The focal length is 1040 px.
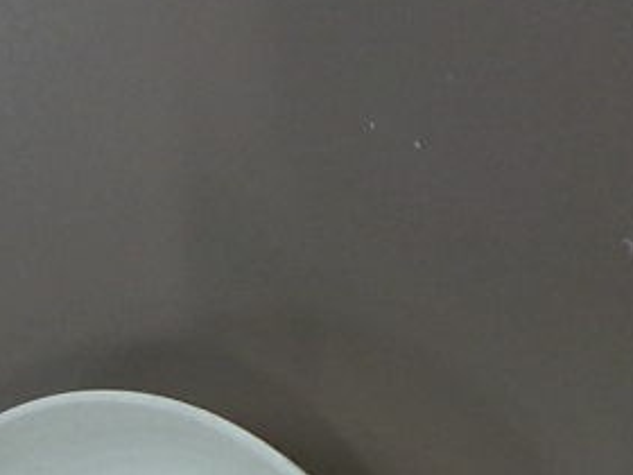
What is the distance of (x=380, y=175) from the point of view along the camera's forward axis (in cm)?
28.5

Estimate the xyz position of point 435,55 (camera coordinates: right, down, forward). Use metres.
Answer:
(0.032, -0.049, 0.279)

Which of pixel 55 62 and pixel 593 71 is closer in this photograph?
pixel 593 71

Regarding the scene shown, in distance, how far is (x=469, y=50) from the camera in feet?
0.900

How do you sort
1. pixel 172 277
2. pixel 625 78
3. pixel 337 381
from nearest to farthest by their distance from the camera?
pixel 625 78, pixel 337 381, pixel 172 277

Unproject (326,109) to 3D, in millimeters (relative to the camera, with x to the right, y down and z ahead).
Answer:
(3, -36, 294)

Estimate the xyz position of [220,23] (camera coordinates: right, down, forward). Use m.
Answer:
(-0.028, -0.063, 0.312)

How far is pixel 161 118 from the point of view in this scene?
0.320 m

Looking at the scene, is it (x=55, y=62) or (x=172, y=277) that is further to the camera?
(x=55, y=62)

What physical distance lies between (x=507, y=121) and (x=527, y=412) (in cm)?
7.5

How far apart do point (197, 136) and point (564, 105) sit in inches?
4.36

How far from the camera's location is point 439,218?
27.6cm

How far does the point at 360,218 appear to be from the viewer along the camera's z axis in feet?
0.943

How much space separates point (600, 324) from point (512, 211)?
0.121 ft

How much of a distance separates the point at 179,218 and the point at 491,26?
0.356 feet

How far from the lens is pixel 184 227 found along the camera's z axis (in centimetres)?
31.5

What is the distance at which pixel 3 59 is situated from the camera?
350 millimetres

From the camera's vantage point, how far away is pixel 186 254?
12.36 inches

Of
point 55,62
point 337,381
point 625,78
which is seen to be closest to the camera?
point 625,78

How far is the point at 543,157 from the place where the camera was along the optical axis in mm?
263

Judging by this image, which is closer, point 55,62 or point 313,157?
point 313,157

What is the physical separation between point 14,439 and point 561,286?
160mm
